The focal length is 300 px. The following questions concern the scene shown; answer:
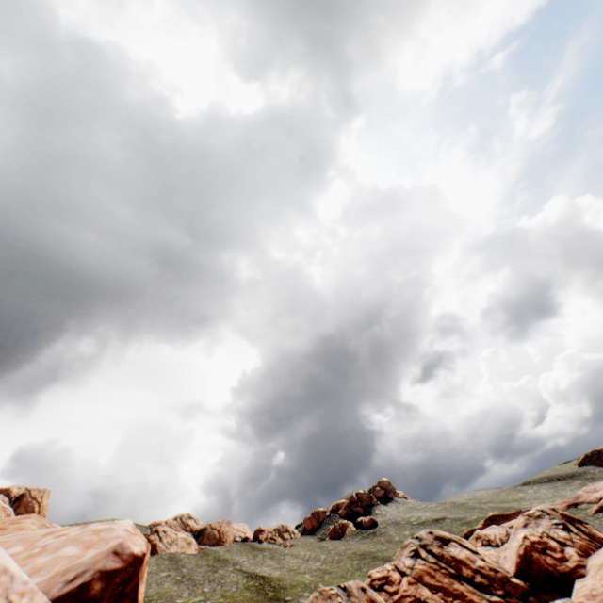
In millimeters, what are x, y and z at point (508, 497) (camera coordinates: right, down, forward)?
(50073, 47564, 73000)

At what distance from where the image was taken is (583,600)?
26578 mm

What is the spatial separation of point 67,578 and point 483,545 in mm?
56233

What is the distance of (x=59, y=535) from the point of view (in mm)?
11203

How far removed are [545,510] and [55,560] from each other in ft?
180

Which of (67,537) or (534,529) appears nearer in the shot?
(67,537)

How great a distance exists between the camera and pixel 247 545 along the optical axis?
70250mm

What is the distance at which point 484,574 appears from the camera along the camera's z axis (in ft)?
106

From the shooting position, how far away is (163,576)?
54.6 m

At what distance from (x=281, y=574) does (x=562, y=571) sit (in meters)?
40.6

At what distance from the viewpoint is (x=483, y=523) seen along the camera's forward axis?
55.4m

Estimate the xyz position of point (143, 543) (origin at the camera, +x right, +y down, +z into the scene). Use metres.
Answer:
(-5.80, 8.89, 11.09)

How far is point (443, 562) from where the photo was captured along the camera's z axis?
33.9 meters

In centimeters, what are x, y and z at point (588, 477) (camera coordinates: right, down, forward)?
(6601, 4043, 6938)

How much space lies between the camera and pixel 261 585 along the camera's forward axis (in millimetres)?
47406

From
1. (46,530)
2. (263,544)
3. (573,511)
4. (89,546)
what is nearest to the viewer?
(89,546)

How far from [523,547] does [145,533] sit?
251 feet

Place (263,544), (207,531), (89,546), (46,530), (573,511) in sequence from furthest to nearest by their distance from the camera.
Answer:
1. (207,531)
2. (263,544)
3. (573,511)
4. (46,530)
5. (89,546)

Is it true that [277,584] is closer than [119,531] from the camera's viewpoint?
No

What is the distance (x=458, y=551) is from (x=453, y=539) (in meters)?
2.46

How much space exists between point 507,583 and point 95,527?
4082 cm

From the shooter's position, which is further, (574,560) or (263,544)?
(263,544)

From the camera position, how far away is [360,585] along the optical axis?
94.9 feet
